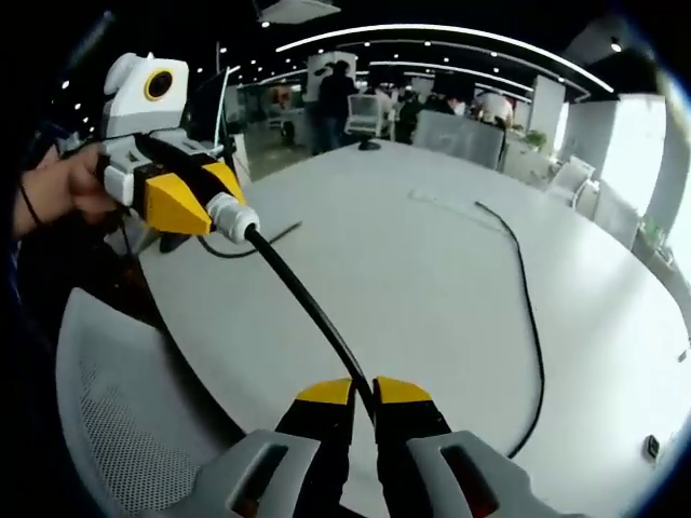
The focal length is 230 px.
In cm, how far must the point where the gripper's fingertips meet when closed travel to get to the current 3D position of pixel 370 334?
14.9

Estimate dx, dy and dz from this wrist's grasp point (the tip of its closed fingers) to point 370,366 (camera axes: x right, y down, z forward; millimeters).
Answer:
(12, 49, 115)

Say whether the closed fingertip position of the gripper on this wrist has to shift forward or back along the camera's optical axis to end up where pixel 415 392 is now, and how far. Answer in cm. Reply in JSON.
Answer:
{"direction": "back", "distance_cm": 4.1}

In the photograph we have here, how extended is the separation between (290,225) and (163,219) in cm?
37.1

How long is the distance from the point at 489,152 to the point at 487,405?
107.9 centimetres

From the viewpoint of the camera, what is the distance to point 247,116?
3599 mm

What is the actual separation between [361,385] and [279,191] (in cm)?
58.2

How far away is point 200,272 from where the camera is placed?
13.48 inches

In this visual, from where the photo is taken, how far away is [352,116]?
245.4 cm

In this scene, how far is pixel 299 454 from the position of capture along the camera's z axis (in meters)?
0.044

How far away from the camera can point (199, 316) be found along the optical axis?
0.903ft

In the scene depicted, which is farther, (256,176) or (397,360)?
(256,176)

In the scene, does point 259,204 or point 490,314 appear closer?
point 490,314

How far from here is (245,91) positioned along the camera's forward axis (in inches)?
125.58

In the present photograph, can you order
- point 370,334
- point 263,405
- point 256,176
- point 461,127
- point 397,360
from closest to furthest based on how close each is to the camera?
point 263,405
point 397,360
point 370,334
point 461,127
point 256,176

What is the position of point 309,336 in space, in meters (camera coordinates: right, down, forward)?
(-0.058, 0.083, 0.268)

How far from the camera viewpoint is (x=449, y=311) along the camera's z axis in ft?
0.974

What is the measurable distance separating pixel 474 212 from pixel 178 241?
716 millimetres

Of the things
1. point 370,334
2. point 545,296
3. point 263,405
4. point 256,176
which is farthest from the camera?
point 256,176

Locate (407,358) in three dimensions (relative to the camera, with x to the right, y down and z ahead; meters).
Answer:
(0.059, 0.105, 0.247)

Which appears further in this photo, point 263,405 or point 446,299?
point 446,299

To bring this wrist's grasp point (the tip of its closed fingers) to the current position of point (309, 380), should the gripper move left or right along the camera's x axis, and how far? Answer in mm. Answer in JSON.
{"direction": "left", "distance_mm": 56}

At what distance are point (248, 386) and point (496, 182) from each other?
962mm

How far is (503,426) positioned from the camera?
0.171 meters

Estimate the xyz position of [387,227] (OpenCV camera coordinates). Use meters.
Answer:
(0.061, -0.082, 0.447)

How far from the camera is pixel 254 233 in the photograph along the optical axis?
9.7 cm

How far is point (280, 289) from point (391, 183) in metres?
0.454
